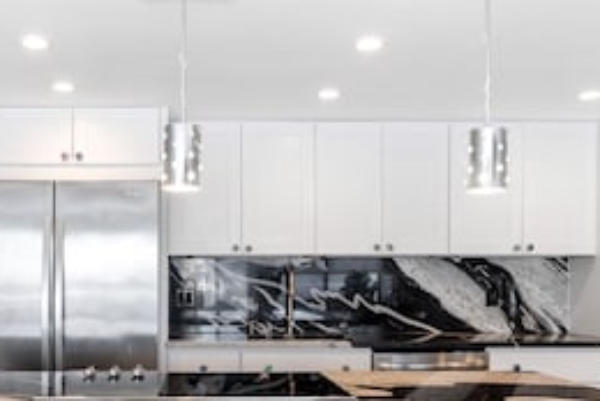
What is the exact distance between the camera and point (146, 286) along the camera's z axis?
3943mm

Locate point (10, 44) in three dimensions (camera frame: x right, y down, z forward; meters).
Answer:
(-1.19, -0.63, 3.11)

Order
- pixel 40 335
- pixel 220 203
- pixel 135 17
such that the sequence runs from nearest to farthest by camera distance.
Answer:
1. pixel 135 17
2. pixel 40 335
3. pixel 220 203

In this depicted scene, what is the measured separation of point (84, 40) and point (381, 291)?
2.65 metres

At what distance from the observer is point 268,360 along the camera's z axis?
4.22 meters

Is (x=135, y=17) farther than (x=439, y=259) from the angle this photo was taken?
No

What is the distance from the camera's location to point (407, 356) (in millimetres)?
4173

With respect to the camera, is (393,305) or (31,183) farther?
(393,305)

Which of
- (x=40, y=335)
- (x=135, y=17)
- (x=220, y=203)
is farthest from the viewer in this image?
(x=220, y=203)

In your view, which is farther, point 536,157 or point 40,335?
point 536,157

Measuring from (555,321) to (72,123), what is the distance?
3256mm

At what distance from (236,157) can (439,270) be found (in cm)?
153

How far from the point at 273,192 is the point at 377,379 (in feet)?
7.24

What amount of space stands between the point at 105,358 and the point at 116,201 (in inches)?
32.9

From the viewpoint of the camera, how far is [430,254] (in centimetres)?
470

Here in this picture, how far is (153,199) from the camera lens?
4.02 metres

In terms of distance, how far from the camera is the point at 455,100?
436 cm

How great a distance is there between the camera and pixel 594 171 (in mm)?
4831

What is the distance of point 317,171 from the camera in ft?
15.3

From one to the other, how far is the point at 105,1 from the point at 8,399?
1.43 metres

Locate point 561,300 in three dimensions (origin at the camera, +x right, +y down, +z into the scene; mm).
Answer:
(1667, 669, 5094)

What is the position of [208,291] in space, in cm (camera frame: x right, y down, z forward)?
(-59, 59, 483)

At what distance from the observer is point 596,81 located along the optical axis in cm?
401
